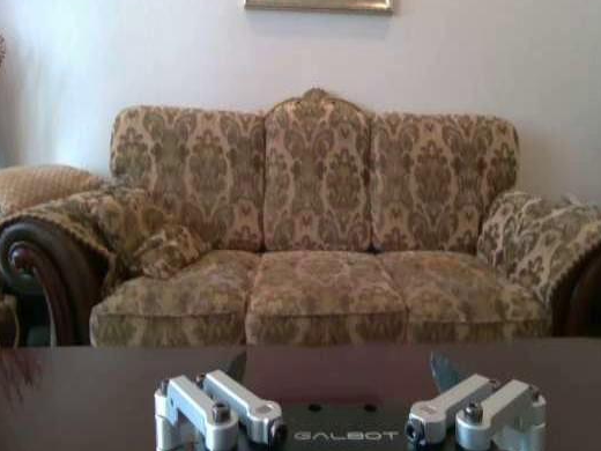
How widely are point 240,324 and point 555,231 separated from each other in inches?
47.60

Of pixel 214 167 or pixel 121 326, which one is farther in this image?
pixel 214 167

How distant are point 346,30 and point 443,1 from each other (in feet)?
1.804

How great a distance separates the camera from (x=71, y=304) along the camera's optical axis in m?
1.336

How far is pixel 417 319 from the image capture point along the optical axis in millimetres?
1286

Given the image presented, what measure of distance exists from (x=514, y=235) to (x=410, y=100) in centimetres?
84.1

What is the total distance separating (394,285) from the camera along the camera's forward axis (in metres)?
1.469

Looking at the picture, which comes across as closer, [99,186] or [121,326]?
[121,326]

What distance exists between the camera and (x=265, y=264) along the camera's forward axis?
169.6cm

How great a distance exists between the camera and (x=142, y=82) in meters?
2.136

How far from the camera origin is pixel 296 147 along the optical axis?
6.187 ft

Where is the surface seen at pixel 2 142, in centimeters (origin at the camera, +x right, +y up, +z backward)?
(-167.3, 34.8, -218.4)

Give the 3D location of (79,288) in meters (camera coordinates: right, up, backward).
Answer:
(-0.772, -0.166, -1.338)

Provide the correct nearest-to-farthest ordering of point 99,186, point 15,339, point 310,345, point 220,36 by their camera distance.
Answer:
point 310,345 < point 15,339 < point 99,186 < point 220,36

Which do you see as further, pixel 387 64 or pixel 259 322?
pixel 387 64

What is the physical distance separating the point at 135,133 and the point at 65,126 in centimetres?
61.2

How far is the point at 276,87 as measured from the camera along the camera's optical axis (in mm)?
2136

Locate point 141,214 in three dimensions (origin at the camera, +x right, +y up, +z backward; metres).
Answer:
(-0.647, 0.033, -1.563)

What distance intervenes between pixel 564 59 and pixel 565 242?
47.49 inches

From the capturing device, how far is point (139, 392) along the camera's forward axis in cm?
78.1

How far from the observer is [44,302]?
1.374 m

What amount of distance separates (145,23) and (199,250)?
106.4 centimetres

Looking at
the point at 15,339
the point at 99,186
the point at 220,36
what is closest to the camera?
the point at 15,339
